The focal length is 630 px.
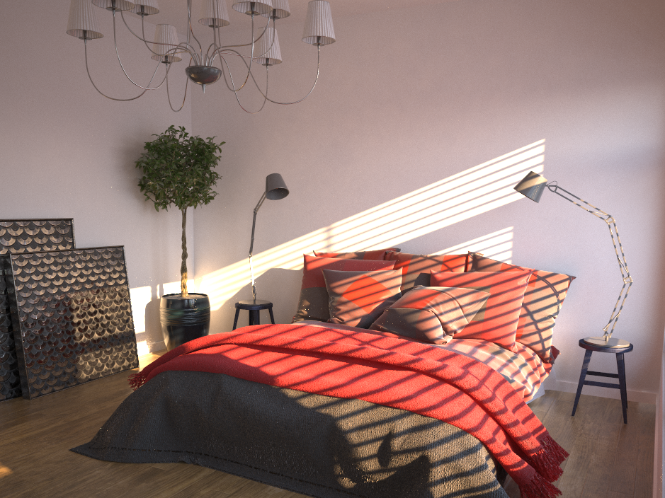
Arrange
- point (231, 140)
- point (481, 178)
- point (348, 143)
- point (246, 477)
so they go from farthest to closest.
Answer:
point (231, 140) → point (348, 143) → point (481, 178) → point (246, 477)

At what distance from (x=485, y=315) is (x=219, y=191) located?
3.00 metres

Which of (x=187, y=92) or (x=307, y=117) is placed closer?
(x=307, y=117)

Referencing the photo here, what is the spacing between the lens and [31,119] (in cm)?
460

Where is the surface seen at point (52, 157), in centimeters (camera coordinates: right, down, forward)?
(-209, -68, 476)

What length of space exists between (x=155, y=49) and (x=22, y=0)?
5.88 ft

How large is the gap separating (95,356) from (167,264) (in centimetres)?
129

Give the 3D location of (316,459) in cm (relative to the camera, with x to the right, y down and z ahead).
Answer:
(-8, 101, 294)

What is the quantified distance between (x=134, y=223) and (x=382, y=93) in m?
2.39

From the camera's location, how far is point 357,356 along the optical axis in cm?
320

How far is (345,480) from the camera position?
2.89 metres

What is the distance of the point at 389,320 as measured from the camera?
4.15m

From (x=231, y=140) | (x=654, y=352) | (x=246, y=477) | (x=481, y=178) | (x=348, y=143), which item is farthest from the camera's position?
(x=231, y=140)

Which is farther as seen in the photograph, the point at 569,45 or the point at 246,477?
the point at 569,45

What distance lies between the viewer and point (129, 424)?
3370mm

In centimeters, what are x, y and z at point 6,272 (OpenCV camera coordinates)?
(-224, 16, 431)

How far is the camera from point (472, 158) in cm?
488

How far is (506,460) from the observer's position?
8.76 ft

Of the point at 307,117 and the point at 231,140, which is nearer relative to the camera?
the point at 307,117

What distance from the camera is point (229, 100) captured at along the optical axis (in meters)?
5.91

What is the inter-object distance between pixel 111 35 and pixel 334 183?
217cm

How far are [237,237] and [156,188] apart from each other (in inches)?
38.7

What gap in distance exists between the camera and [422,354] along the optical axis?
3.35 metres
